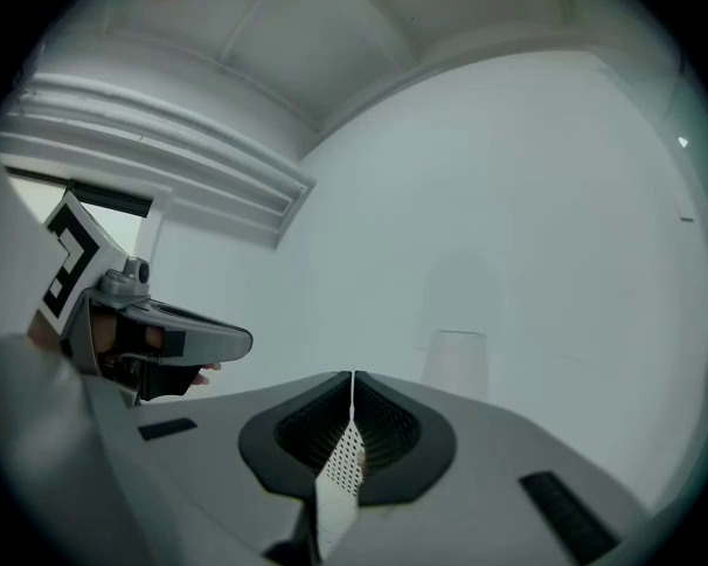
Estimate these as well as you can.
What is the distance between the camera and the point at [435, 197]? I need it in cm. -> about 59.1 centimeters
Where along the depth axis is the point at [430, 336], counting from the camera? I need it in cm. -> about 53.1 centimeters
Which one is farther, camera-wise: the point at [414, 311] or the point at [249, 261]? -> the point at [249, 261]
